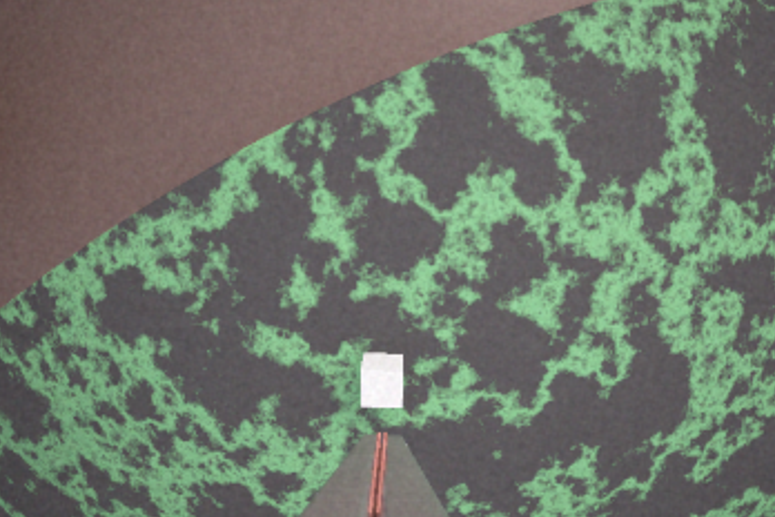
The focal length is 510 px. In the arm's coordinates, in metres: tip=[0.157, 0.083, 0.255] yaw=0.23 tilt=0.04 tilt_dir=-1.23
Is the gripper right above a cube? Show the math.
Cube: at (381, 382)
Where the gripper would land: (398, 286)
Gap right in the image ≈ -0.009 m
Gap up in the image ≈ -0.049 m
Image right, in the arm's axes = (cos(yaw), sin(yaw)) = (cos(0.23), sin(0.23)) = (0.974, 0.228)
Image up, in the arm's axes = (-sin(yaw), cos(yaw)) = (-0.228, 0.974)
Move = gap right × image right + gap up × image up = -0.009 × (0.974, 0.228) + (-0.049) × (-0.228, 0.974) = (0.002, -0.050) m
Target = tip + move = (0.157, 0.083) + (0.002, -0.050) = (0.159, 0.033) m
Distance to move = √(0.002² + (-0.050)²) = 0.050 m
Lined up (within 0.02 m)? 0.050 ≥ 0.02, so no
